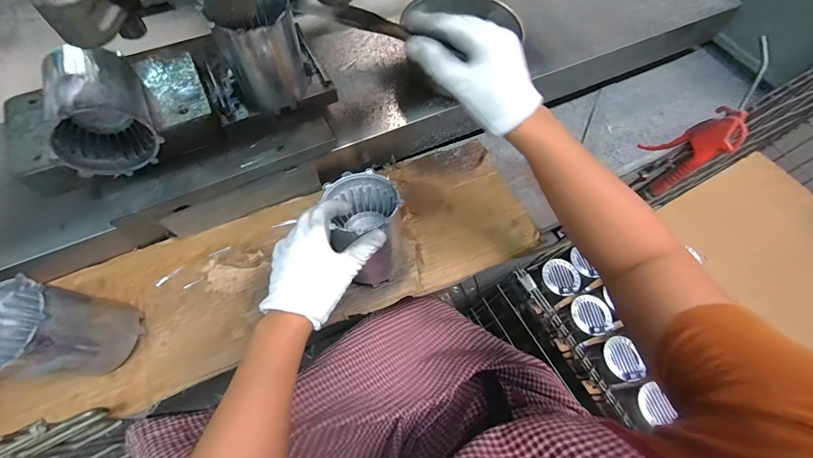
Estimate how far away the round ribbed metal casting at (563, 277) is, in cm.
80.0
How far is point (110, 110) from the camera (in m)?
0.349
